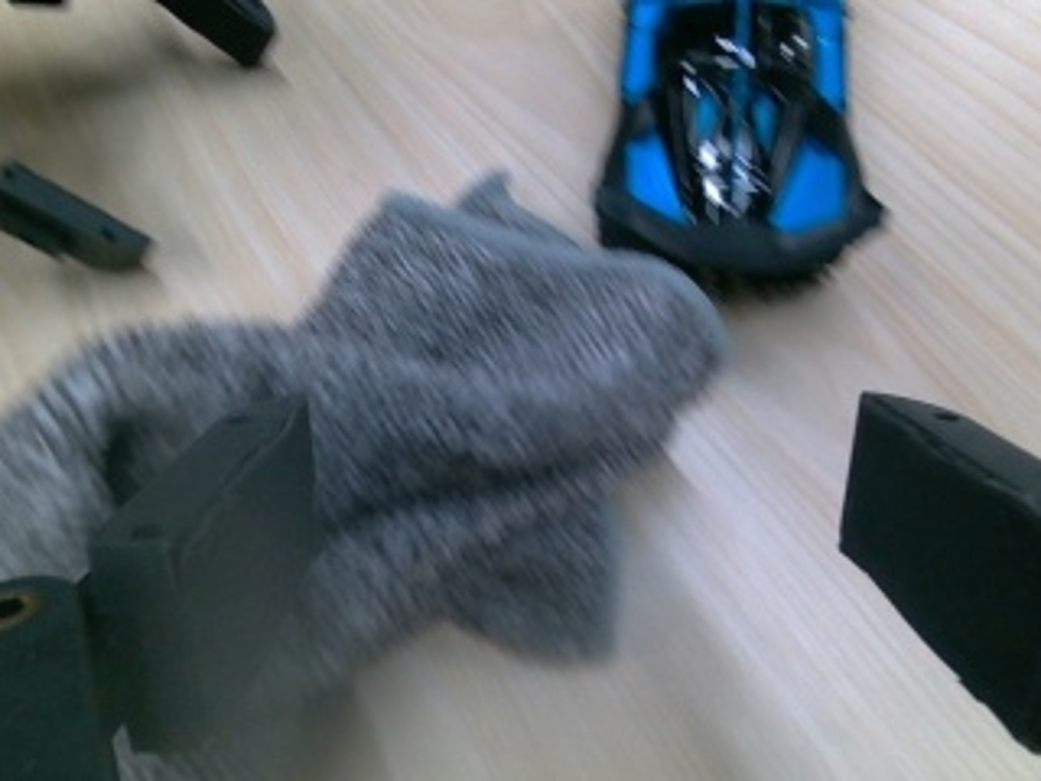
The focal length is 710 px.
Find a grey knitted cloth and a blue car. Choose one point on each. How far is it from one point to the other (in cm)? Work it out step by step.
Grey knitted cloth: at (499, 353), depth: about 16.7 cm
Blue car: at (733, 196), depth: about 17.2 cm
Offset in the image plane: about 6.9 cm
Depth offset = 17.2 - 16.7 = 0.5 cm
Distance = sqrt(offset in the image plane^2 + depth offset^2) = sqrt(6.9^2 + 0.5^2) = 6.9 cm
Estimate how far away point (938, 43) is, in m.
0.23
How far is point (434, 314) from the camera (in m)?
0.17
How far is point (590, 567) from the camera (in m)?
0.16
